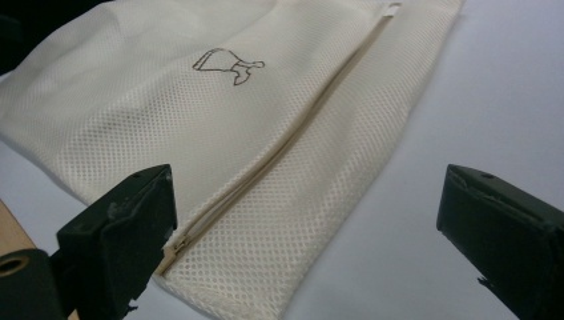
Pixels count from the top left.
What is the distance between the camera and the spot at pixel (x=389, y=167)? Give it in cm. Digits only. 20.5
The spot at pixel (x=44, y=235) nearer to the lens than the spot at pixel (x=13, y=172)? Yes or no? Yes.
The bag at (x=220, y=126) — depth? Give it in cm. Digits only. 25.6
